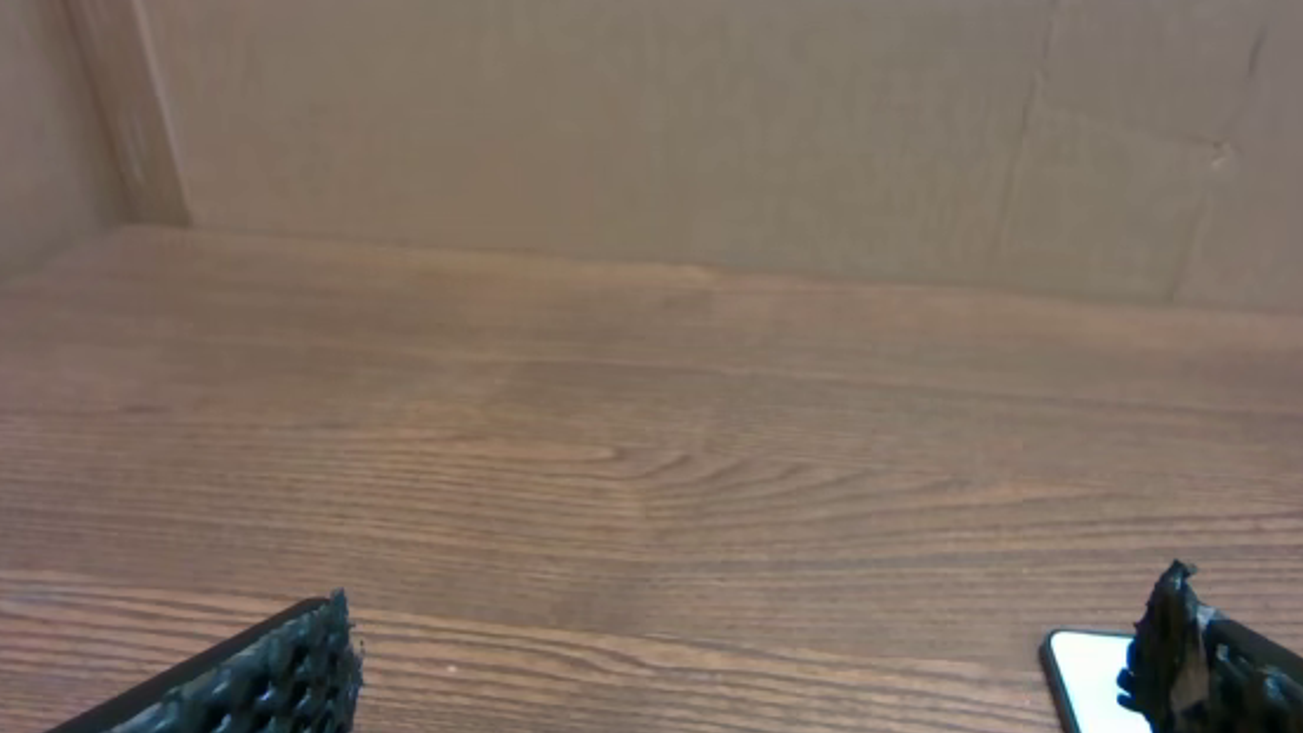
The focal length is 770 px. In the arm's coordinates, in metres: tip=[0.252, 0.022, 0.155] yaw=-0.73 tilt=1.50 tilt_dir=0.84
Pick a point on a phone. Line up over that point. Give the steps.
Phone: pixel (1085, 656)
Spot straight below the gripper: below the picture
Error right in the picture ~ 0.152 m
Error up in the picture ~ 0.135 m
Picture right, in the arm's axes = (cos(yaw), sin(yaw)) = (cos(-0.73), sin(-0.73)) = (0.745, -0.667)
Picture up, in the arm's axes = (-sin(yaw), cos(yaw)) = (0.667, 0.745)
Move = error right * picture right + error up * picture up = 0.152 * (0.745, -0.667) + 0.135 * (0.667, 0.745) = (0.203, -0.001) m
Target = tip + move = (0.252, 0.022) + (0.203, -0.001) = (0.455, 0.021) m
Length of the move = sqrt(0.203**2 + (-0.001)**2) = 0.203 m
Lined up before moving (within 0.02 m)? 0.203 >= 0.02, so no
